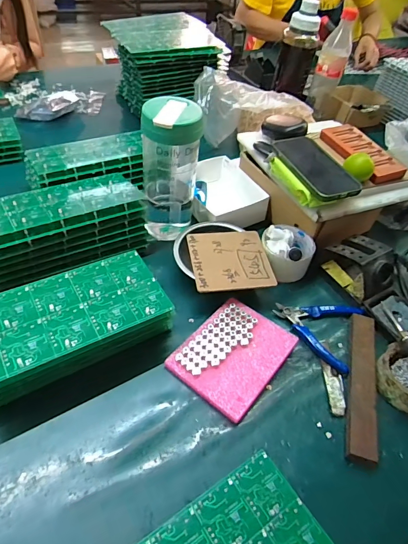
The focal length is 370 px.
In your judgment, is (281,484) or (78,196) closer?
(281,484)

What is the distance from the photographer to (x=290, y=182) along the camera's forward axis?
0.558 metres

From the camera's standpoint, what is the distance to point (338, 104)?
3.177 ft

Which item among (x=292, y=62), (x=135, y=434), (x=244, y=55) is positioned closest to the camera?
(x=135, y=434)

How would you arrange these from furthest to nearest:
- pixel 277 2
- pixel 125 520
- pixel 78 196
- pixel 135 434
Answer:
1. pixel 277 2
2. pixel 78 196
3. pixel 135 434
4. pixel 125 520

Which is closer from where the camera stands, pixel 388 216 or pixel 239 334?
pixel 239 334

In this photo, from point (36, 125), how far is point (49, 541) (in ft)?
2.776

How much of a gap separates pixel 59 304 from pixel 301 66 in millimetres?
902

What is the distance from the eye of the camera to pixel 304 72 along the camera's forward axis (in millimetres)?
977

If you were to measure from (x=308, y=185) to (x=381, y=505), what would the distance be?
396 millimetres

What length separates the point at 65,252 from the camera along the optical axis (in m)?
0.519

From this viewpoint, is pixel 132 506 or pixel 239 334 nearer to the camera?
pixel 132 506

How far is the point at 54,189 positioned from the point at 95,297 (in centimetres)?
22.4

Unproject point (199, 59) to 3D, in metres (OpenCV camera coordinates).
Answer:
(-0.010, -0.499, 0.870)

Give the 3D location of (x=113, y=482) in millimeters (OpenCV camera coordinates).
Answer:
(-89, 207, 365)

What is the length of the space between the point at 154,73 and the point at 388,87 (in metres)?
0.741

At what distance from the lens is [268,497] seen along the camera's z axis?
0.358 metres

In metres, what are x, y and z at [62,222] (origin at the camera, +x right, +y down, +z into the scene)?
(-0.190, -0.066, 0.495)

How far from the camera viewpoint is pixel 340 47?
2.863 feet

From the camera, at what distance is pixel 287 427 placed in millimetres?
419

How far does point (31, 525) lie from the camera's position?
1.096 feet

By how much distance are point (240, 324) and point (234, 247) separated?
128 mm

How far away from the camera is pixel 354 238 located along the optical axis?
579 millimetres
